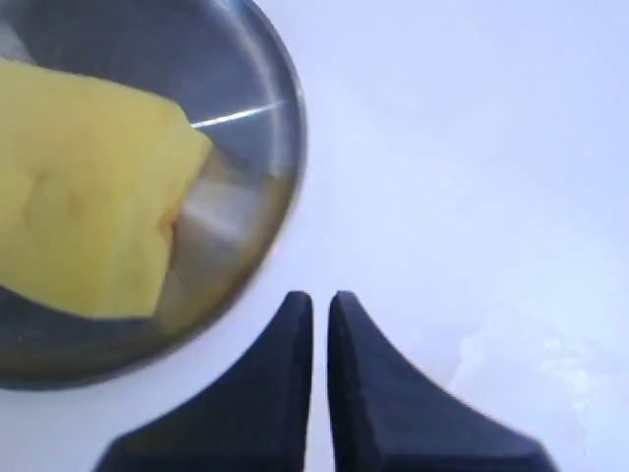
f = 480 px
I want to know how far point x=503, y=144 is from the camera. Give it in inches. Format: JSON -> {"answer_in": 10.7}
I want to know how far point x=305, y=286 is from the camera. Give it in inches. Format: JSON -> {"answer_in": 10.3}
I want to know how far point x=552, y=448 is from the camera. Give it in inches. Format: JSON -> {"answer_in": 9.7}
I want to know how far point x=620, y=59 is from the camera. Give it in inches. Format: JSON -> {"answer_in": 10.9}
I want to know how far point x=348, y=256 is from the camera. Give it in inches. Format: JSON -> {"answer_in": 10.3}
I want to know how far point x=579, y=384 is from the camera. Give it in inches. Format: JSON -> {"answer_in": 9.9}
